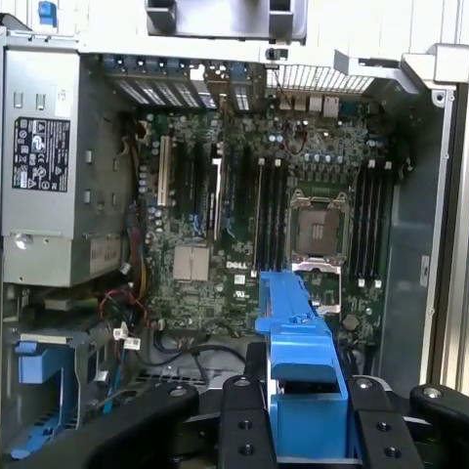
Q1. Suppose a radar at the camera lens pinged once. Would the echo off the processor socket at column 318, row 229 arrive after the echo off the disk at column 295, row 377?
A1. Yes.

Q2. Would the processor socket at column 318, row 229 take up more of the picture if it were relocated to the disk at column 295, row 377's position?
A2. Yes.

Q3. Dragging the open computer case at column 417, row 243 to the left in the image: away from the centre or toward the centre?
A3. Toward the centre.

